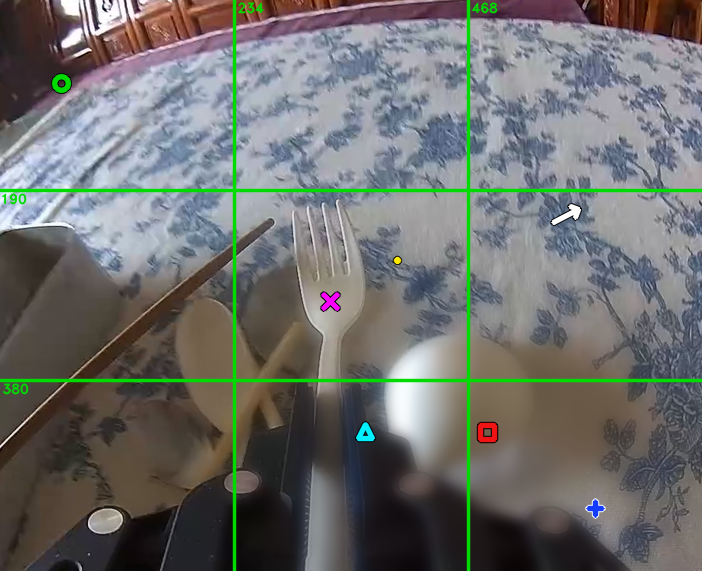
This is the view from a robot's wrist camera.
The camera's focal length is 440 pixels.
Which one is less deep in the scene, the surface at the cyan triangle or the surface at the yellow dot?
the surface at the cyan triangle
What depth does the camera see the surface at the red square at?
~13.3cm
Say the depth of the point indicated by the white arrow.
~21.3cm
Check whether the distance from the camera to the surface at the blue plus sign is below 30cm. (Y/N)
Y
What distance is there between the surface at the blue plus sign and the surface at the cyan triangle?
~9.7cm
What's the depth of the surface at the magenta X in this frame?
~17.2cm
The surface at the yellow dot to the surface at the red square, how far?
~10.3cm
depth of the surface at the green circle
~135.7cm
